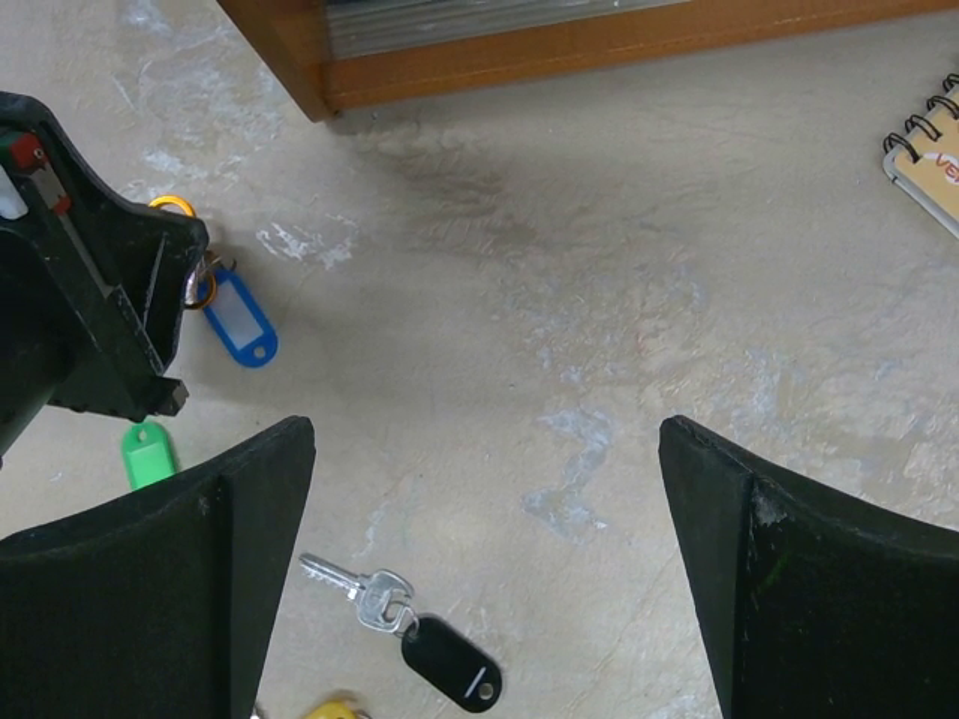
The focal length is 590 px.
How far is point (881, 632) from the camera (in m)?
0.066
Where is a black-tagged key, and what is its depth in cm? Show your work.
Pixel: (441, 655)
Edge pixels: (435, 687), (470, 643)
Apparent size = sqrt((470 - 435)^2 + (687 - 643)^2) = 56 px
True size ≈ 2.4 cm
Depth = focal length * true size / apparent size = 590 * 2.4 / 56 = 25.3 cm
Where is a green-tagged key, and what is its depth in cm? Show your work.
Pixel: (147, 456)
Edge pixels: (124, 460), (169, 447)
Apparent size = sqrt((169 - 124)^2 + (460 - 447)^2) = 47 px
True size ≈ 2.2 cm
Depth = focal length * true size / apparent size = 590 * 2.2 / 47 = 27.6 cm
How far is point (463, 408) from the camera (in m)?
0.263
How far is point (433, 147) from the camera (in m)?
0.269
